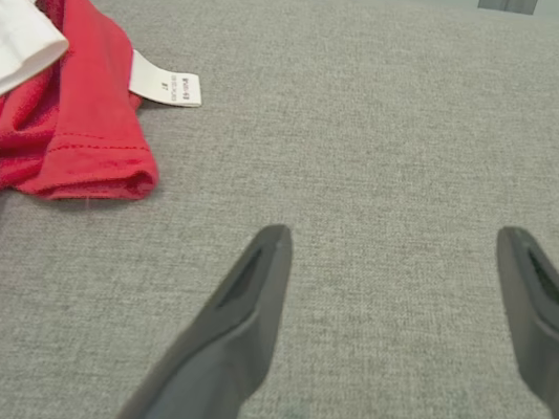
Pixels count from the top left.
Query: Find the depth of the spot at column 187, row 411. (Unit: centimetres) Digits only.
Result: 7.0
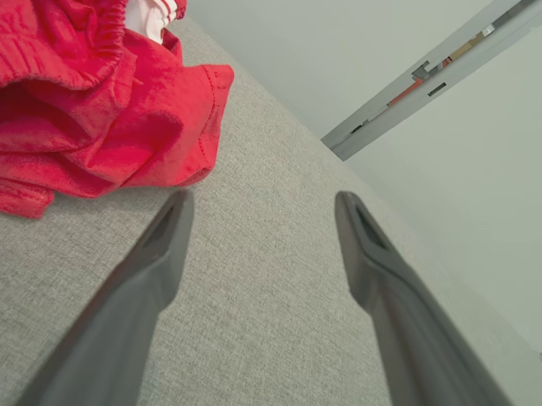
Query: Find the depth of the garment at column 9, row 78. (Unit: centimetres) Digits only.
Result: 10.1
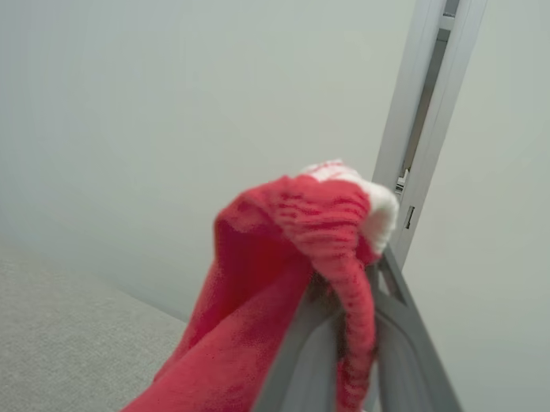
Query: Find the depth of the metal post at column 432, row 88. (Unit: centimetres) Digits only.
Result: 50.5
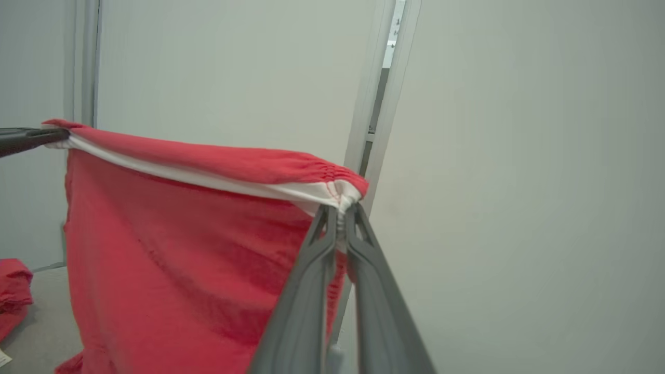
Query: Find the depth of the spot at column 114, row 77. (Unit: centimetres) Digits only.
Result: 77.6
